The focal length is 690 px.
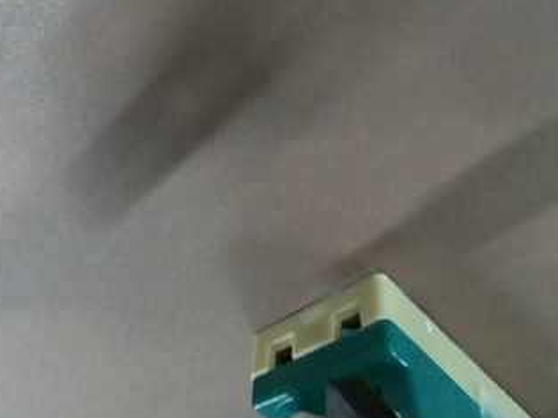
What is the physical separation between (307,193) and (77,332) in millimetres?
89

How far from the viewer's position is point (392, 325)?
174 millimetres

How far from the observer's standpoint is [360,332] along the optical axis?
17.7cm

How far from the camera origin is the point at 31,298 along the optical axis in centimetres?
20.2

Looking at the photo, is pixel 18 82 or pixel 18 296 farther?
pixel 18 296

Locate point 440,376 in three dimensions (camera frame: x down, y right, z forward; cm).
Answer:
(4.0, 3.8, 18.0)

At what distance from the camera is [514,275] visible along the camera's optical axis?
0.185 metres

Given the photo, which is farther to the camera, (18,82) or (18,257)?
(18,257)

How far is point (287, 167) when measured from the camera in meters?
0.168

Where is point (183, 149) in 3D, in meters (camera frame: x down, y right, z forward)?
(-0.015, -0.024, 0.167)

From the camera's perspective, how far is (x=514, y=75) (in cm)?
15.1

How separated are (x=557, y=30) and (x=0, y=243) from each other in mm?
150

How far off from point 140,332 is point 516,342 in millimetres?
104

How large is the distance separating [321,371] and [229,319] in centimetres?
3.5

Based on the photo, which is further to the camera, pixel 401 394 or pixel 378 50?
pixel 401 394

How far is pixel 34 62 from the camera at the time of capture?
0.154 metres

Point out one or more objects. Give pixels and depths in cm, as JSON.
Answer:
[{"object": "switch", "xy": [418, 383], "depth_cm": 17.1}]

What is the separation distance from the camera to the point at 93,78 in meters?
0.155
